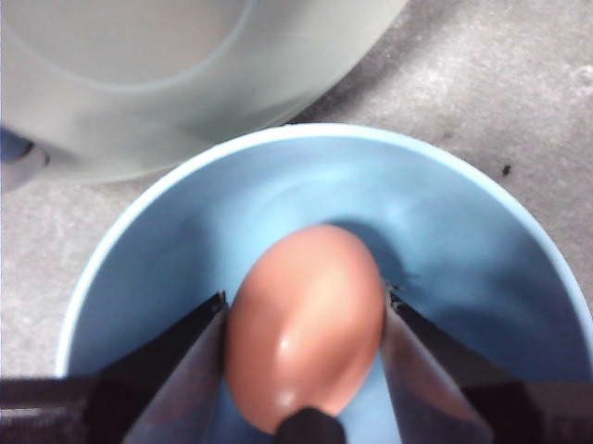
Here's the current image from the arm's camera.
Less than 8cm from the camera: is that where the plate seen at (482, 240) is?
no

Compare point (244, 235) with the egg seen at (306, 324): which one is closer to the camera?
the egg seen at (306, 324)

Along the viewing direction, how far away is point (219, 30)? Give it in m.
0.08m

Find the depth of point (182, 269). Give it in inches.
5in

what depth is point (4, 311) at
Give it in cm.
16cm

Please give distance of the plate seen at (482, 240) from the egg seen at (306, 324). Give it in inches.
2in

